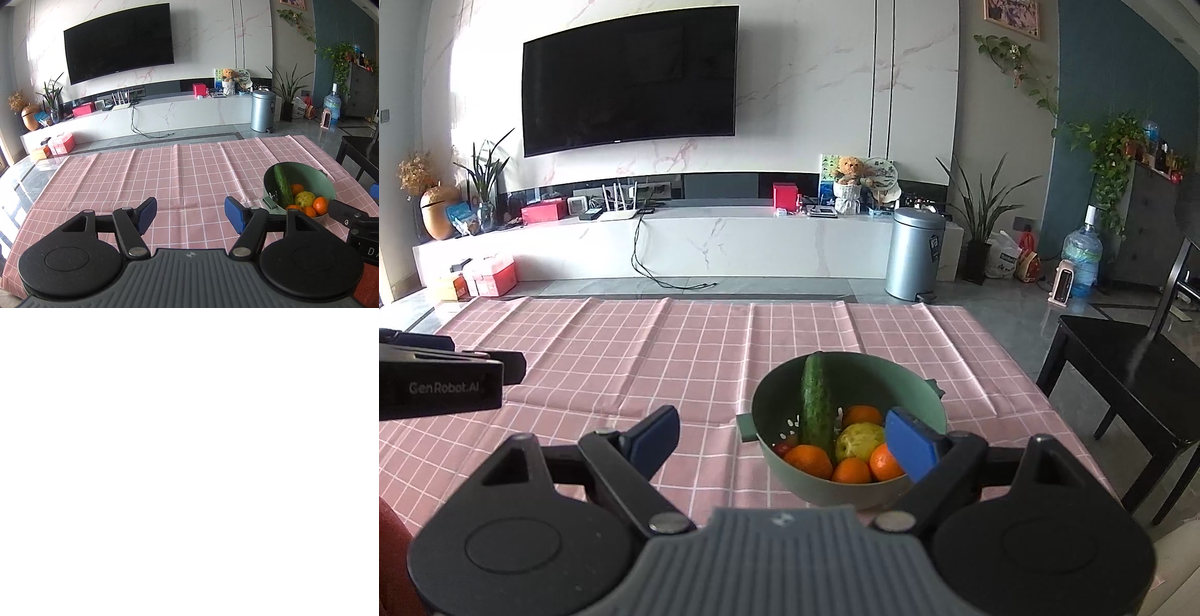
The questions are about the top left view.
(1) Range to the cucumber at pixel column 283, row 187? Give it in m.
Solution: 0.36m.
(2) I want to know how far the spot at column 200, row 217 is from the camera. Give it in m.
Solution: 0.40m.
(3) Ranking the spot at column 73, row 151 and the spot at column 167, row 10 by distance from the camera, which comes out farther?
Solution: The spot at column 73, row 151.
(4) Compute the depth of the spot at column 327, row 128 in camera coordinates. Give it in m.
Solution: 1.71m.
(5) please estimate depth for the spot at column 82, row 86
Give it in m.
Solution: 1.67m.
(6) What's the camera's distance to the spot at column 140, row 38? Give it in m.
Solution: 1.41m.
(7) Please tell me the depth of the spot at column 142, row 133 as seen from the camera. Give it in m.
Solution: 1.81m.
(8) Could you work out the distance between the spot at column 200, row 217 and the spot at column 82, row 86? Give it in m.
Solution: 2.04m.
